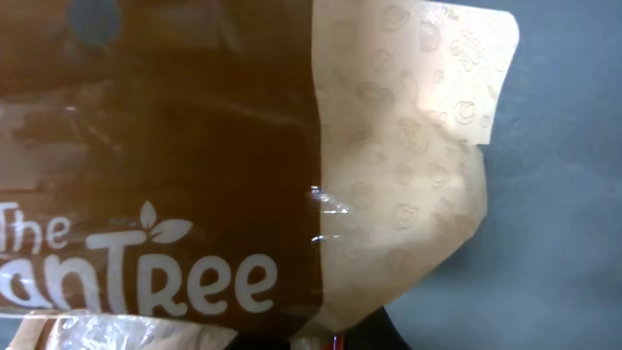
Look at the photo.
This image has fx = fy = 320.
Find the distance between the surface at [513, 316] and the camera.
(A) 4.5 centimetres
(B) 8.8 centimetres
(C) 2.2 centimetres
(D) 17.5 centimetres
B
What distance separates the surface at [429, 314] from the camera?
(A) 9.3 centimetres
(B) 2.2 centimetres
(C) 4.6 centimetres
A
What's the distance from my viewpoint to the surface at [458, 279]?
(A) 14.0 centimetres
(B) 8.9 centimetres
B
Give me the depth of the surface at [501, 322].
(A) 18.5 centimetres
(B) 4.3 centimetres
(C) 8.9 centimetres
C
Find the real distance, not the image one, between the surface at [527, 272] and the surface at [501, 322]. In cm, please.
1.7 centimetres
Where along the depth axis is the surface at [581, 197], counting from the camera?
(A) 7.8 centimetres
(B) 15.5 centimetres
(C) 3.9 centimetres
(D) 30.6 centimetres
A
